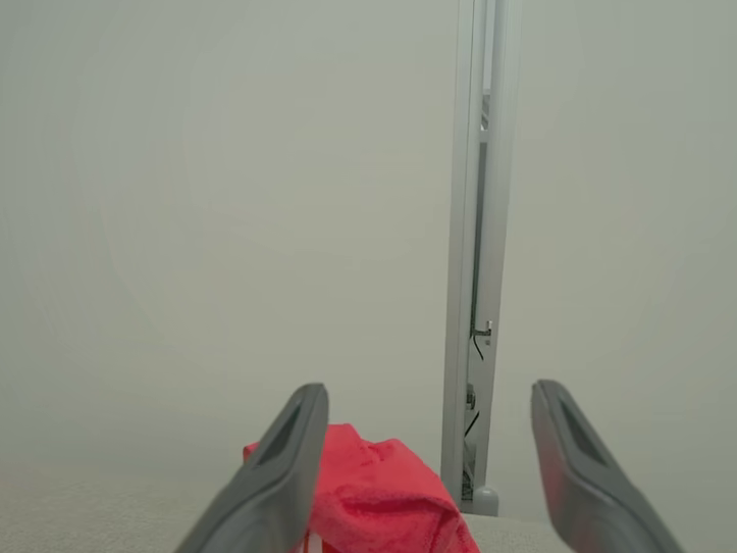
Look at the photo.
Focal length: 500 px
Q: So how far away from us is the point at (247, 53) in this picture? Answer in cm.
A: 72.7
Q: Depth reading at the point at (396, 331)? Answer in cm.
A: 71.4
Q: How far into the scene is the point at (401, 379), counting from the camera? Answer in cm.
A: 71.8
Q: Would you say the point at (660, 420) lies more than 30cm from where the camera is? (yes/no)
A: Yes
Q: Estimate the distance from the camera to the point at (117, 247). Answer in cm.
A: 79.6
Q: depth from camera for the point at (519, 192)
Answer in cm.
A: 66.6
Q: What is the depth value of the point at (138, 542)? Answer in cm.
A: 39.2
